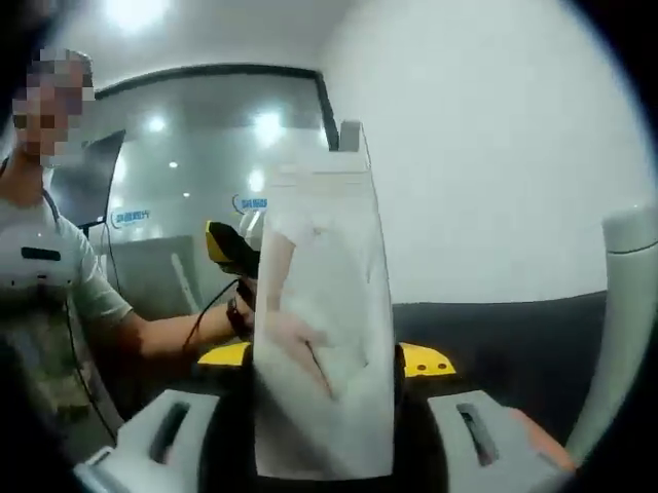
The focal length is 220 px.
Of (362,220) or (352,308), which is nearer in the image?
(352,308)

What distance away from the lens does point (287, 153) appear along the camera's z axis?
102.9 centimetres

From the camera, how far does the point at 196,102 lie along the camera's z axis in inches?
34.47

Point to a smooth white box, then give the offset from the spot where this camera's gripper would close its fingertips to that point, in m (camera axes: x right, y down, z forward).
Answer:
(324,318), offset (-0.012, -0.024, -0.039)

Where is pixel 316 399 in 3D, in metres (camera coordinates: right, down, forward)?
(-0.005, 0.064, 0.074)

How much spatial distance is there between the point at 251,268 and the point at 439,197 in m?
0.606

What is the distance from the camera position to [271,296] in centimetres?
9.5

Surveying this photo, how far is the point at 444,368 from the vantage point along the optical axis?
0.072m

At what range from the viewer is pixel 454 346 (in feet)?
0.982

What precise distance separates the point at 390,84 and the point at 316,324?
966 millimetres

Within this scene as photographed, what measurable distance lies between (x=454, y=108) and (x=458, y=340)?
2.069ft

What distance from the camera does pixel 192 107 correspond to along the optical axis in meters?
0.864

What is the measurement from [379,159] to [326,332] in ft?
2.912

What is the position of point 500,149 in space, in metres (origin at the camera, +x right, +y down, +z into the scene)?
(0.448, -0.249, 0.387)

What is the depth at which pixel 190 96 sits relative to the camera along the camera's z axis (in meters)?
0.863

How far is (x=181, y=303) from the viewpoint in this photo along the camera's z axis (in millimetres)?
751

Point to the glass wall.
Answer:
[185,205]

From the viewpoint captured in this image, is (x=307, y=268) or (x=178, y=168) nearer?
(x=307, y=268)

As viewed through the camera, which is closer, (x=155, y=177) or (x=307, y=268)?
(x=307, y=268)
